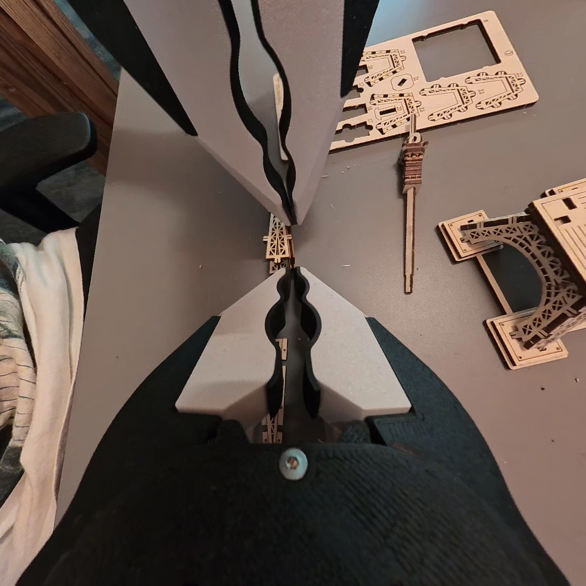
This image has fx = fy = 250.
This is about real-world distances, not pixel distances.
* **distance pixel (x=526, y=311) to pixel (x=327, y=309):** 10.5 cm
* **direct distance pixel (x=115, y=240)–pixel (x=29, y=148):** 25.5 cm
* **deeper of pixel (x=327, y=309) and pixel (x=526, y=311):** pixel (x=526, y=311)
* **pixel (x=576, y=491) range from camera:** 10.4 cm
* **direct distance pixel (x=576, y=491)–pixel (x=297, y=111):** 19.2 cm
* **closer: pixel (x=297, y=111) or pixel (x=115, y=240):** pixel (x=297, y=111)
